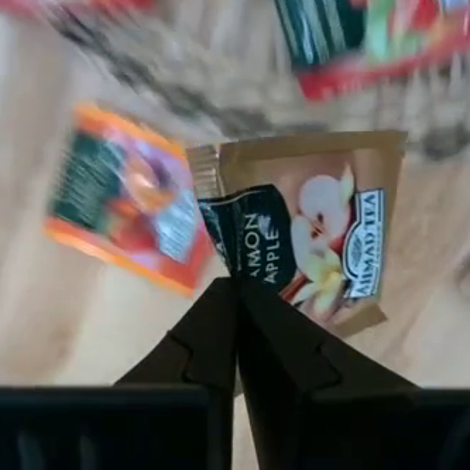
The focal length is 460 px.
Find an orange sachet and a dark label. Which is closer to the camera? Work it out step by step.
Orange sachet: pixel (126, 198), depth ≈ 20.1 cm
Dark label: pixel (227, 244), depth ≈ 10.3 cm
Compare the depths: 10.3 < 20.1
Answer: dark label
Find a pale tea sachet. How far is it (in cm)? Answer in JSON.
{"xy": [308, 223], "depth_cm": 11.1}
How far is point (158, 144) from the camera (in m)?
0.192
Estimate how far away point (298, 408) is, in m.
0.061
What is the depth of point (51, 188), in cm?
20.9
